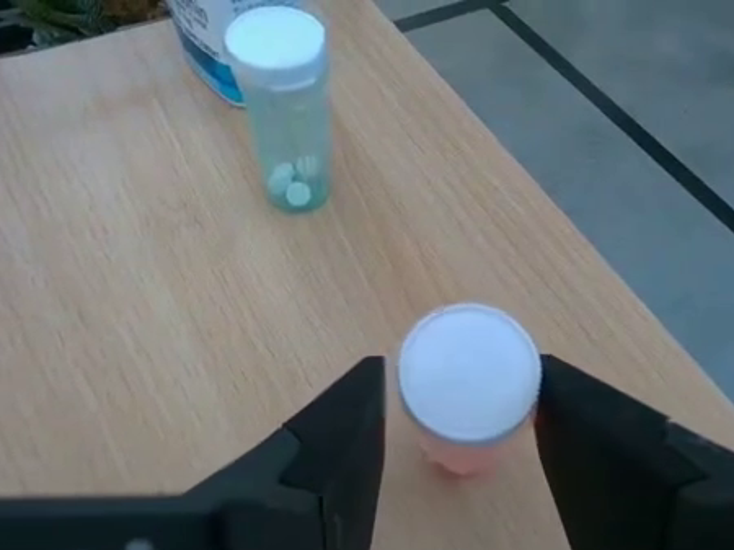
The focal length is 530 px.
Q: Tell me: the light-wood shelf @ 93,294 or the pink bottle @ 467,400, which is nearer the camera?
A: pink bottle
Q: Camera distance of the pale green bottle @ 289,121? In cm, please. Roughly is fine. Number only.
A: 15
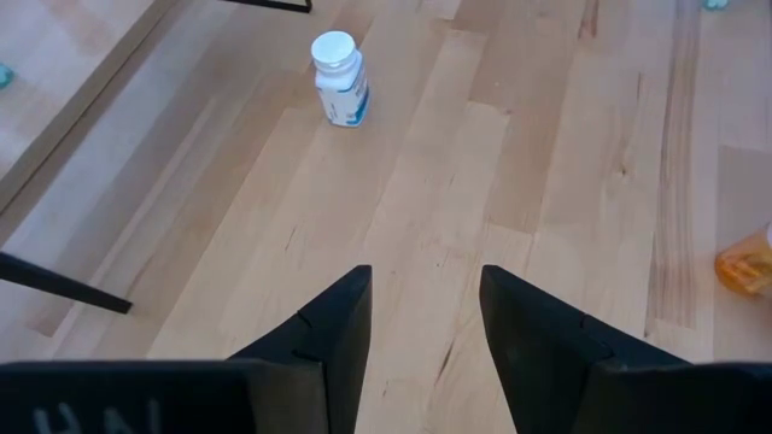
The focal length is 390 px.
Q: Camera distance of the white bottle? In cm, please. Roughly is fine. Number only.
A: 35
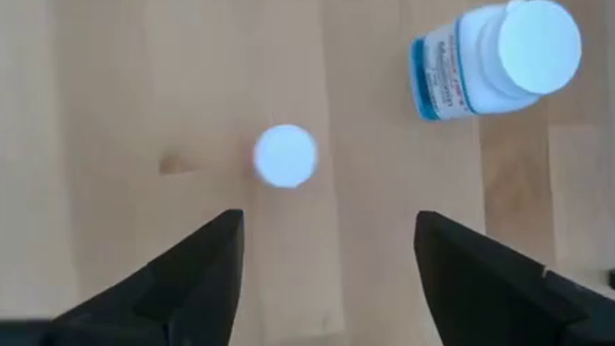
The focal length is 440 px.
Q: Camera distance of the small white-capped bottle? In cm, please. Roughly is fine. Number only.
A: 19
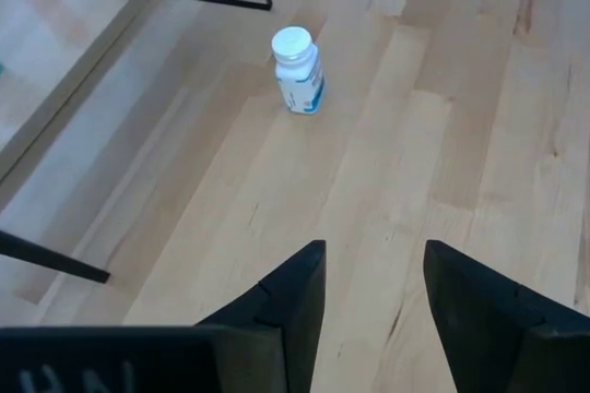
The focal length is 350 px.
Q: Camera distance of the white bottle? In cm, please. Roughly is fine. Number only.
A: 35
